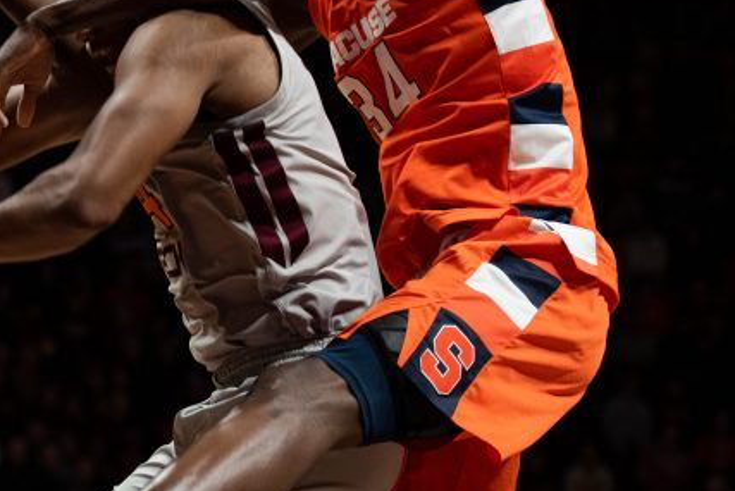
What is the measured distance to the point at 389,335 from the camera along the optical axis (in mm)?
4018

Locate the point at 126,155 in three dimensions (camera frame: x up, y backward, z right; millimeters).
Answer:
(153, -3924, -410)

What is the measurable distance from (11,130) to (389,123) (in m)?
0.75

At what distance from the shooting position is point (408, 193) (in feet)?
14.5

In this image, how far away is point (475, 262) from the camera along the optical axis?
13.7 ft

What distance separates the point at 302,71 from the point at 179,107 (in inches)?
17.9

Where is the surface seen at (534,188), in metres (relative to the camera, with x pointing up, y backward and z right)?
(0.11, -4.32, 0.31)

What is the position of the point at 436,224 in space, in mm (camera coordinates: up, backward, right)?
(39, -4330, 128)

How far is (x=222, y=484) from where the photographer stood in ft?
12.5

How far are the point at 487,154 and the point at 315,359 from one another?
59 centimetres

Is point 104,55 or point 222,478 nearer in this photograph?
point 222,478

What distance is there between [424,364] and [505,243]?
0.35 m

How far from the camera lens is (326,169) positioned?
4.35m

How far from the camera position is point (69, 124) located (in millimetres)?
4703

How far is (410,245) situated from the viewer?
442cm

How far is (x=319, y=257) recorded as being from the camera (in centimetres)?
428

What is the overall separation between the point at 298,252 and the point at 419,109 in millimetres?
415

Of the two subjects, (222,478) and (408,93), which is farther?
(408,93)

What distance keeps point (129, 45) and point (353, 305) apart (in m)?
0.64

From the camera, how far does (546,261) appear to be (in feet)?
13.9
